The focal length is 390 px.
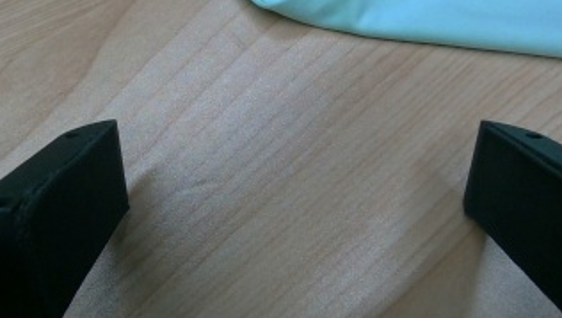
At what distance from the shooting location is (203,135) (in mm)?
105

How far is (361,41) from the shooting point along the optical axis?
11.9 centimetres

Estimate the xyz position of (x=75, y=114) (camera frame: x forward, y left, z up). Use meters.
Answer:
(0.106, 0.058, 0.013)

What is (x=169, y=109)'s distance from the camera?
0.11 meters

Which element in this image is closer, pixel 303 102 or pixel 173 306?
pixel 173 306

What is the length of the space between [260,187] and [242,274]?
0.02 meters

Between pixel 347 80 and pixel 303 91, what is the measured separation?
0.01 metres

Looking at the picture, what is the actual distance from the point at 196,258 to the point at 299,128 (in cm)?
4.3

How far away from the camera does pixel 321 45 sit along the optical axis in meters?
0.12

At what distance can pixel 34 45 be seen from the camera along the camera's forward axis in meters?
0.11

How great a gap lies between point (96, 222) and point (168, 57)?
0.191 feet

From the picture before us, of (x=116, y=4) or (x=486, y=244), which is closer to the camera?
(x=486, y=244)

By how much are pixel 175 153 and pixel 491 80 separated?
0.310 ft

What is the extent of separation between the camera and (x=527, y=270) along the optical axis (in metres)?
0.08

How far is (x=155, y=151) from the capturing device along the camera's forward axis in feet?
0.34

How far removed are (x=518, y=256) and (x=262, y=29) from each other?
0.09 metres

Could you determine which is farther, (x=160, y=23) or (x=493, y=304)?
(x=160, y=23)

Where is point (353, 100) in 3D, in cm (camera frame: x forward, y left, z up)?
(11.1, -2.1, 1.7)

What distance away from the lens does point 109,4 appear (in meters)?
0.12

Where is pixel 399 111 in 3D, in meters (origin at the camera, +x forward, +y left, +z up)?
(0.111, -0.033, 0.014)

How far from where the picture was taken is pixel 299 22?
121 mm
